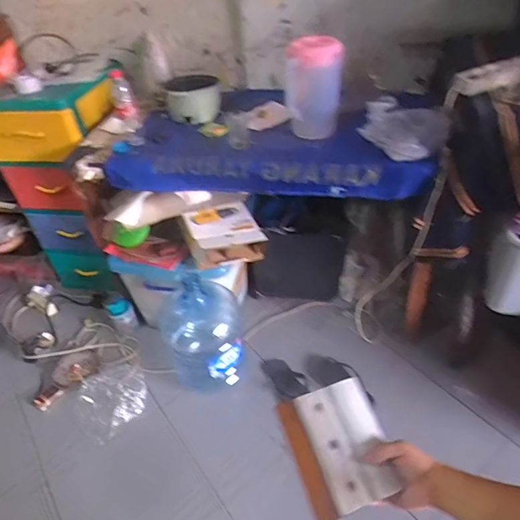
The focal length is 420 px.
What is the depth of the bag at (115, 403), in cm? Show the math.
Endpoints: (79, 424), (143, 373)
Actual size ≈ 29.1 cm
Size in pixels = √((143 - 79)² + (424 - 373)²) = 82 px
Depth = focal length × actual size / size in pixels = 420 × 29.1 / 82 = 149.0 cm
